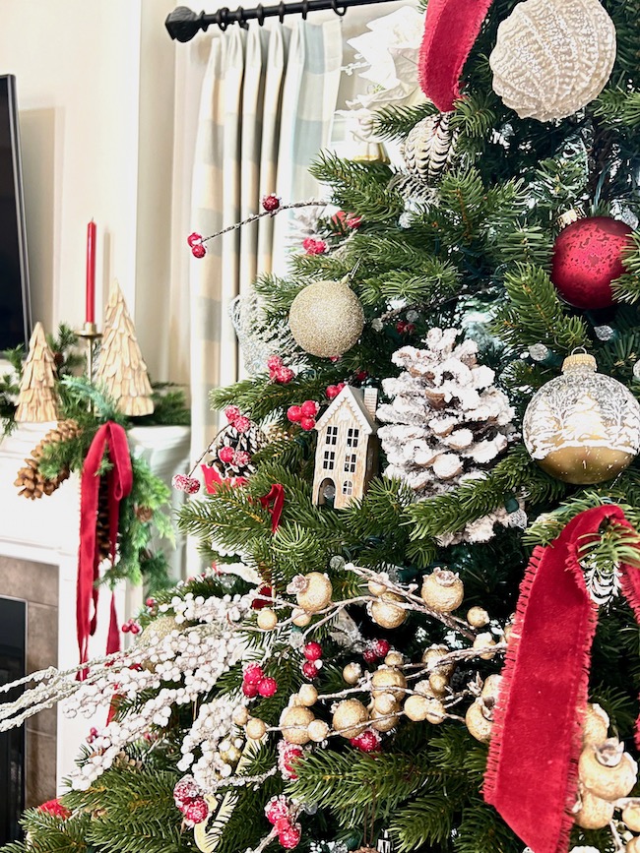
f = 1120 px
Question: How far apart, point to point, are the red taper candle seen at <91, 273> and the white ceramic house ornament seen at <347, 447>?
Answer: 100.1 cm

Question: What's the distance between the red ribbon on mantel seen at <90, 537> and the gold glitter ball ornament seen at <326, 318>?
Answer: 85.2 cm

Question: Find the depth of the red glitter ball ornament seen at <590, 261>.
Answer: 91.4 cm

